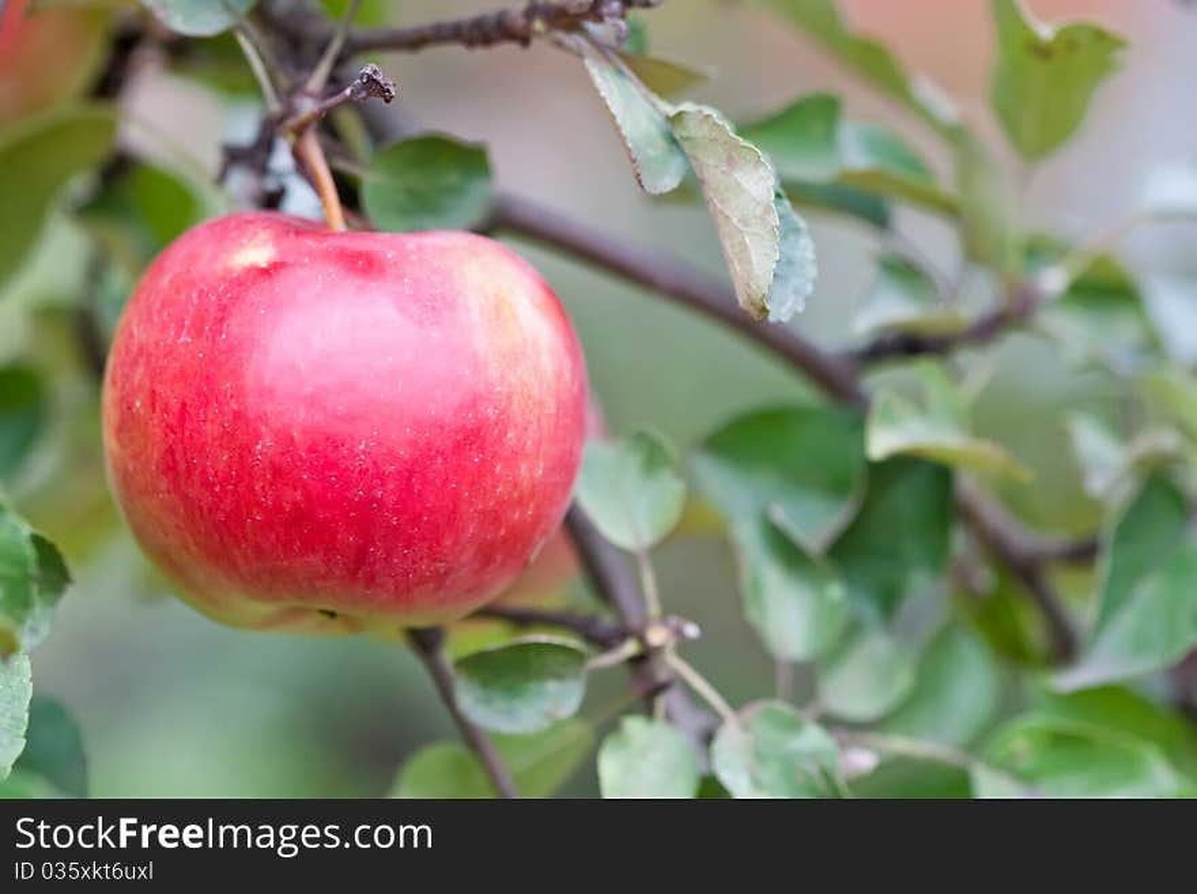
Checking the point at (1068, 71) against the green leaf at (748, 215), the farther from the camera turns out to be the point at (1068, 71).
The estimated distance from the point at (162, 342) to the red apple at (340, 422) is 3.4 centimetres.
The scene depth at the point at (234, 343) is 37.6 centimetres.
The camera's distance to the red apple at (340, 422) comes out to 37.5 centimetres.
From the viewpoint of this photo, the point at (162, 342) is 38.2 centimetres away.
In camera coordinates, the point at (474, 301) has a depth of 38.4 centimetres.
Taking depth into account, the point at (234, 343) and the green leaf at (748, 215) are 8.7 centimetres apart.
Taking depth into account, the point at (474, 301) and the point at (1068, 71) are 18.8 centimetres apart.
